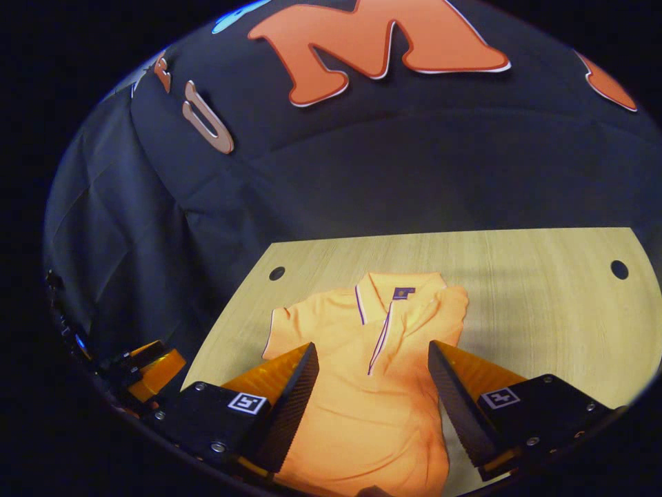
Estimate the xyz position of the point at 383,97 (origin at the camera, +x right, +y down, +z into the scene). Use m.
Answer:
(0.069, -0.270, 0.264)

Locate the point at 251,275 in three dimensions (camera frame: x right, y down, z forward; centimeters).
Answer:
(-24.9, 9.0, 65.3)

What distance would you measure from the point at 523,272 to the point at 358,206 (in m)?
0.382

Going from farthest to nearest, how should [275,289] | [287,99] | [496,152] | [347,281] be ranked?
[275,289] → [347,281] → [287,99] → [496,152]

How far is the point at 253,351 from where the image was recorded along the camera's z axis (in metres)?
0.405

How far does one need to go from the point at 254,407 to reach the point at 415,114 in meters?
0.404

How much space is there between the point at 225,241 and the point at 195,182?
29.2 centimetres

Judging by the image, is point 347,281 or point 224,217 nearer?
point 347,281

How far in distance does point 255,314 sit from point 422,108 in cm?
58.3

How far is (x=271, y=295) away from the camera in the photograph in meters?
0.528

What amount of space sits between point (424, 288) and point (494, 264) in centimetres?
15.1

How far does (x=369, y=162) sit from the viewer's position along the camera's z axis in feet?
1.269

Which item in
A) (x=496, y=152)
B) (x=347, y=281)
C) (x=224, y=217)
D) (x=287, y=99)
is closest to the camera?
(x=496, y=152)

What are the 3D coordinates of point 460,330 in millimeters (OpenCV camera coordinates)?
(187, 139, 263)

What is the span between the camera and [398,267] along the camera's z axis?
1.426ft

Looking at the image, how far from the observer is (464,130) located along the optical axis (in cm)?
25.3

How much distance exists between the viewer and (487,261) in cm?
33.9

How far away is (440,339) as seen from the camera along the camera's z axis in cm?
26.6

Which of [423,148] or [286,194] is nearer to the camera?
[423,148]

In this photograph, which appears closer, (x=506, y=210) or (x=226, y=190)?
(x=506, y=210)

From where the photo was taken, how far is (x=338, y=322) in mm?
373

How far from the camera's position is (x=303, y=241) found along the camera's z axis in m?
0.680

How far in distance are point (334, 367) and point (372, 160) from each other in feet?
1.346
